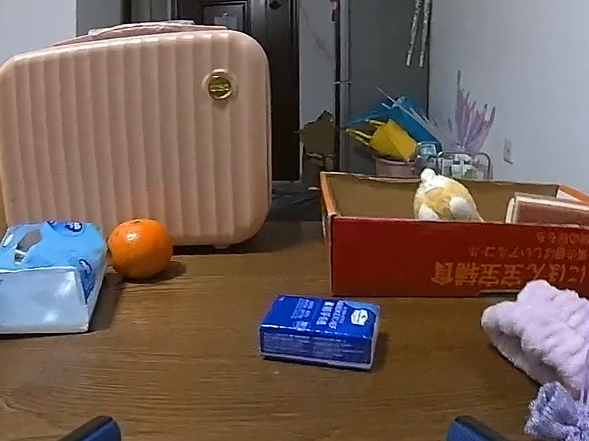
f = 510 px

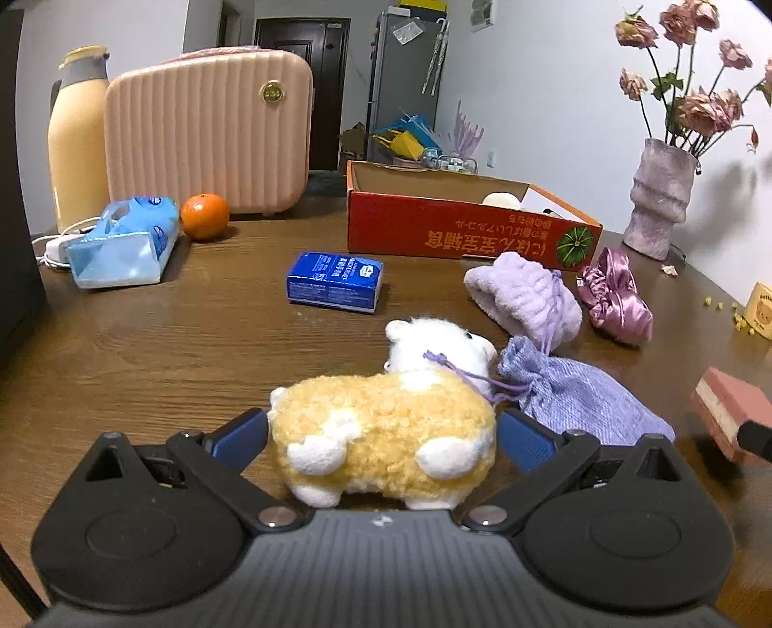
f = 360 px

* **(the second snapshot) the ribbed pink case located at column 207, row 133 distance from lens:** 15.0 inches
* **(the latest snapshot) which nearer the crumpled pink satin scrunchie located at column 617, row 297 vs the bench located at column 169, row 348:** the bench
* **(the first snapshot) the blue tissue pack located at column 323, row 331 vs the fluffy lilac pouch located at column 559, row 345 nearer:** the fluffy lilac pouch
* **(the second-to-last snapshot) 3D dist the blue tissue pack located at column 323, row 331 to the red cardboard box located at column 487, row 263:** 7.2 inches
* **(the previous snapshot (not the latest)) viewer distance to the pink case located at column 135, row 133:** 19.1 inches
